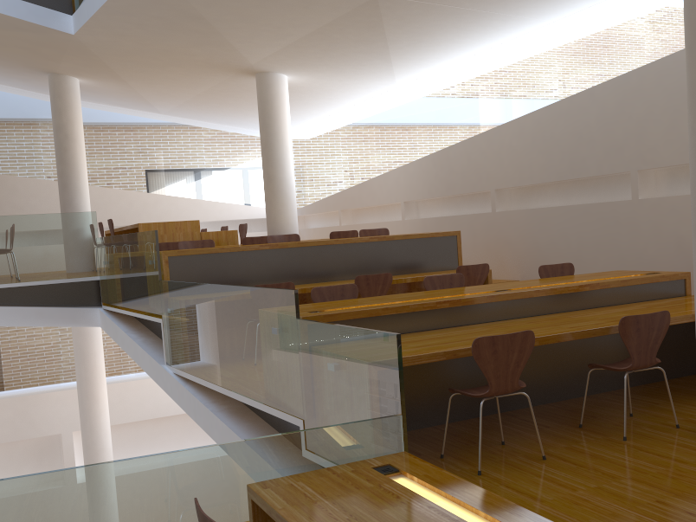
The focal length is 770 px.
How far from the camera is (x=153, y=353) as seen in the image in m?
7.37

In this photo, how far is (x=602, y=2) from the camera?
7.17m

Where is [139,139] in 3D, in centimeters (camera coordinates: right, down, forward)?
(-374, -218, 1398)

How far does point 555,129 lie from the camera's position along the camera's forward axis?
7.88 metres

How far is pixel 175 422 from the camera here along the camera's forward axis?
14.4m

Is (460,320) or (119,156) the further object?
(119,156)

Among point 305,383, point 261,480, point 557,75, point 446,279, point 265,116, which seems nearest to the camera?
point 261,480

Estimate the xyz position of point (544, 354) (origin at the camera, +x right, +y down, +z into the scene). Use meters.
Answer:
(1.34, 0.64, 5.17)

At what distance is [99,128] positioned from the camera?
13.7 metres

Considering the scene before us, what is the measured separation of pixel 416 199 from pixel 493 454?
672 centimetres

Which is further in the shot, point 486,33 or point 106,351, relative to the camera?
point 106,351

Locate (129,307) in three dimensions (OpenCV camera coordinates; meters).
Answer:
(-2.26, 0.49, 8.01)

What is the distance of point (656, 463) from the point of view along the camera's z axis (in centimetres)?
378

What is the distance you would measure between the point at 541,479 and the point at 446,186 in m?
6.51

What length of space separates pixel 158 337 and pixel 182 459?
16.3ft

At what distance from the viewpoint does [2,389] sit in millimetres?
13045

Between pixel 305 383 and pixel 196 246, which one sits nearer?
pixel 305 383

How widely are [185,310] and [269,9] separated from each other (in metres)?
3.15

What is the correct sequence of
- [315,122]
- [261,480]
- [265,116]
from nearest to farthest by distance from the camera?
1. [261,480]
2. [265,116]
3. [315,122]

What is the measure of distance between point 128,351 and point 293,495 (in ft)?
17.8

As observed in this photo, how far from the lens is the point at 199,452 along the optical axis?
126 inches

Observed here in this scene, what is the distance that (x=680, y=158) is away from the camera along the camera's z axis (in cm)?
646

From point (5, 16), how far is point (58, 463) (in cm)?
800
